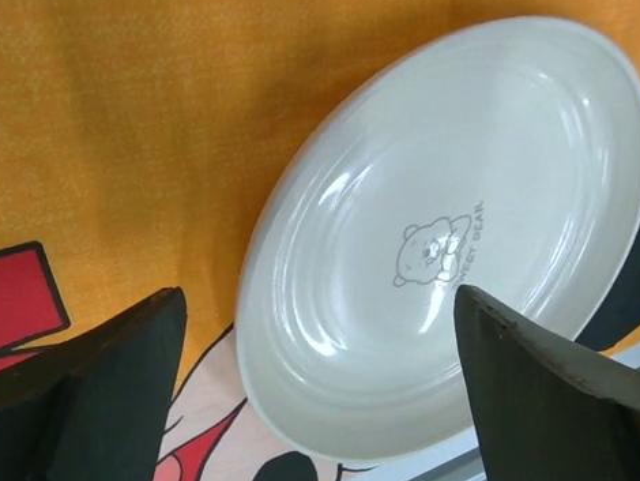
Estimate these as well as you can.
The depth at the surface at 567,447 is 8.2 centimeters.
The depth at the surface at 379,162 is 19.4 centimeters.
The depth at the surface at 582,384 is 8.0 centimeters.
The depth at the surface at 548,436 is 8.9 centimeters.
